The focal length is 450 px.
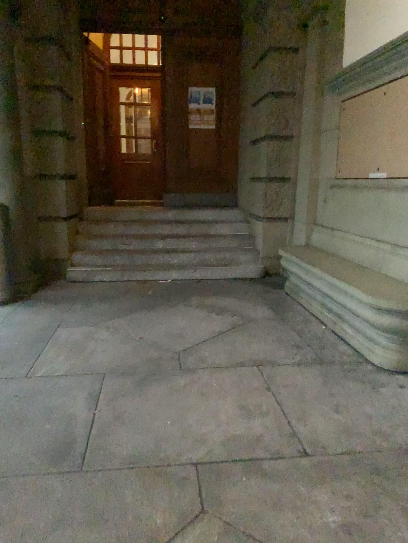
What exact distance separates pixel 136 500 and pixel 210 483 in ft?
0.99

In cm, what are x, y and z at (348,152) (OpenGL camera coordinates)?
(142, 111, -440)

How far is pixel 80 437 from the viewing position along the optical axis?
7.05 ft

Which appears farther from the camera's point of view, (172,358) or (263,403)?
(172,358)

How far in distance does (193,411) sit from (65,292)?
2.85m

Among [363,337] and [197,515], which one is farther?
[363,337]

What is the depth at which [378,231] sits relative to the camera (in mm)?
3689

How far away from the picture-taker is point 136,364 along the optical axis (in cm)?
299

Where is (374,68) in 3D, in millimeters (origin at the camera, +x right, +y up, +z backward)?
(1432, 1660, -3771)

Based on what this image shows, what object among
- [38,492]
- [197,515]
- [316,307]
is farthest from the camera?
[316,307]

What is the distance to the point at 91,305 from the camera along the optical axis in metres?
4.37

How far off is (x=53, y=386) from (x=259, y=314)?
6.69ft

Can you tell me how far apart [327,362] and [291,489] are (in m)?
1.37

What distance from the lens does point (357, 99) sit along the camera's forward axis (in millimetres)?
4211

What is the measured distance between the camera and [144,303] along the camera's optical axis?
4445 mm

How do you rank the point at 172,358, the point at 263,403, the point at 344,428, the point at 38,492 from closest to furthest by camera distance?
the point at 38,492 < the point at 344,428 < the point at 263,403 < the point at 172,358

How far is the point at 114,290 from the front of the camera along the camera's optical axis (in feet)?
16.1

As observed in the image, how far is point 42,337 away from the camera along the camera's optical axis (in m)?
3.51

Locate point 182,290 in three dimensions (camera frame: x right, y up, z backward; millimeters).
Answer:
(-223, -275, -4926)

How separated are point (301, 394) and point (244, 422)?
0.47 meters

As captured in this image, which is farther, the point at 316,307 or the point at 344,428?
the point at 316,307

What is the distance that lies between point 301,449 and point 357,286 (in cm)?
144

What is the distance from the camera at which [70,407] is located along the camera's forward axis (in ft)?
7.96
